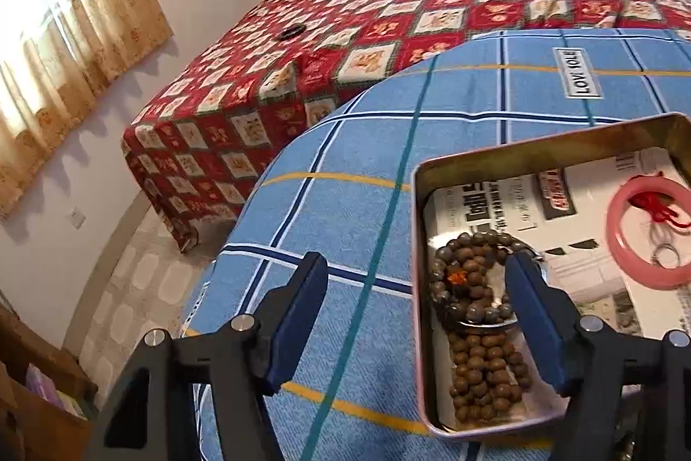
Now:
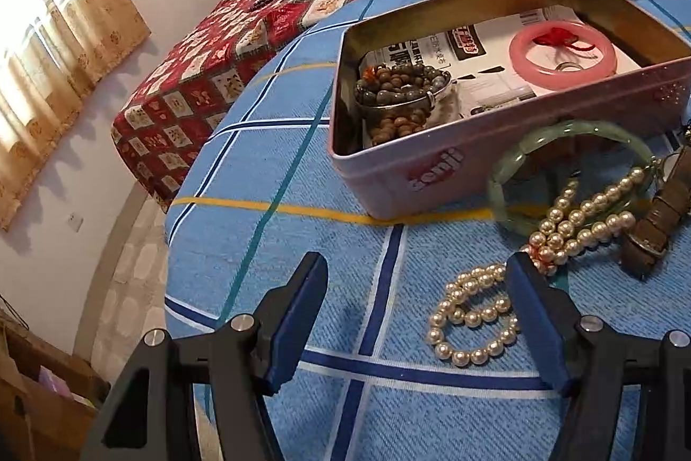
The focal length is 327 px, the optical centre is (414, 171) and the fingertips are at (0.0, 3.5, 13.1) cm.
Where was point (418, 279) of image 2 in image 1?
out of view
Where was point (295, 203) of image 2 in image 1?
[355, 401]
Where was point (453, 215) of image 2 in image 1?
[531, 442]
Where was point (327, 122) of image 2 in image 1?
[384, 287]
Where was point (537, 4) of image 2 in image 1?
[635, 144]
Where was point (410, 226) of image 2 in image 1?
[487, 447]
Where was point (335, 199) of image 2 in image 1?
[402, 404]
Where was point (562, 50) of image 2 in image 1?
[658, 220]
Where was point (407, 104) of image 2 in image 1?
[502, 326]
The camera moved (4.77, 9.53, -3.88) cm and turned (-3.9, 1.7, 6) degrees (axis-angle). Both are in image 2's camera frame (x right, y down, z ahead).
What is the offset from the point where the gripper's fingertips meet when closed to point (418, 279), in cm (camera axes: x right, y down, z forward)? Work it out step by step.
Match in image 1: out of view, so can't triangulate
Depth ≈ 14.0 cm
Right of the camera ≈ 0.2 cm
Down from the camera ≈ 4.8 cm
Offset = (right, down, depth) − fingertips = (0.2, 4.8, 14.0) − (0.0, 3.5, 13.1) = (0.2, 1.3, 0.9) cm
Between the fingers? maybe
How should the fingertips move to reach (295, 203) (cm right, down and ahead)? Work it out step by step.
Match in image 1: (355, 401)
Lens distortion: too large to triangulate
Depth ≈ 18.4 cm
Right of the camera ≈ -7.0 cm
Down from the camera ≈ 1.9 cm
Offset = (right, down, depth) − fingertips = (-7.0, 1.9, 18.4) − (0.0, 3.5, 13.1) = (-7.0, -1.6, 5.3) cm
Between the fingers? no
